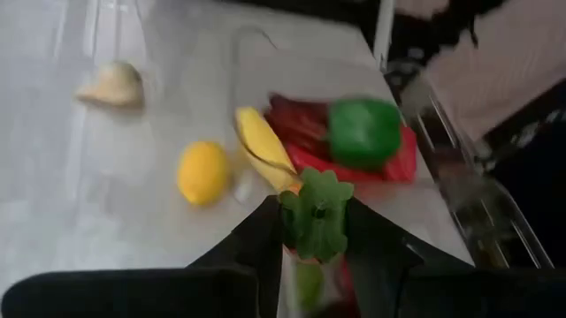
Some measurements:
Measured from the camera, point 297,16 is 0.54 metres away.
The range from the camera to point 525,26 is 1.32 metres.
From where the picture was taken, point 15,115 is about 0.28 metres away.
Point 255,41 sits 0.46 metres from the camera.
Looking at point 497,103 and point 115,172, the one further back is point 497,103.
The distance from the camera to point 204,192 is 0.27 metres.
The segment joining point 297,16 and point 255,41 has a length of 0.14 metres.
